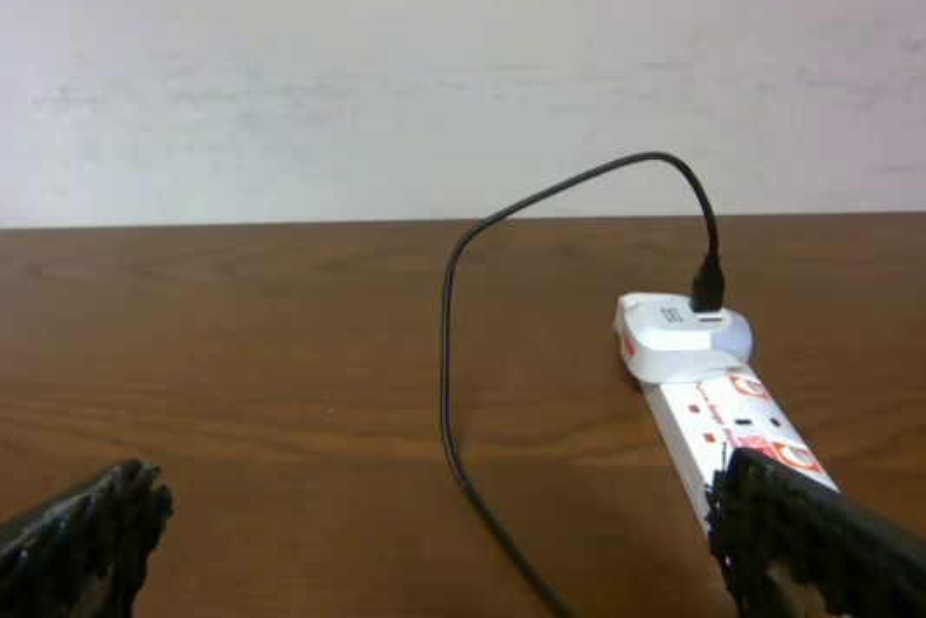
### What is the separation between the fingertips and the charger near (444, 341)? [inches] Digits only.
12.1

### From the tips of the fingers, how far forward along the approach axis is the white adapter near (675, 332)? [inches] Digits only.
8.5

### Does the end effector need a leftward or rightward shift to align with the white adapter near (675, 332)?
right

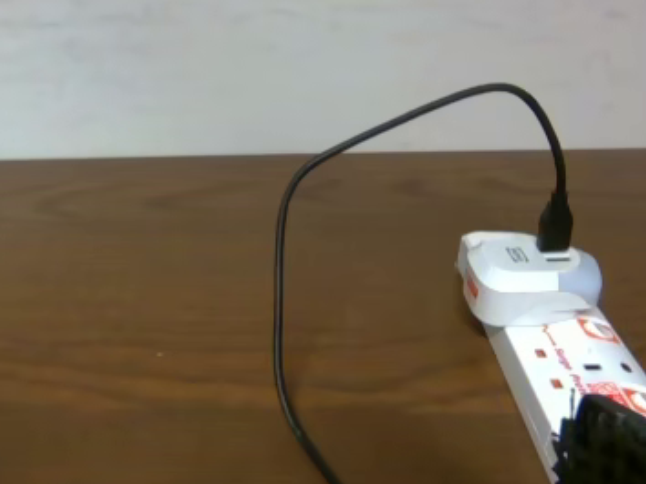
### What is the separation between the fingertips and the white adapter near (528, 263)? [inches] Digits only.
10.9

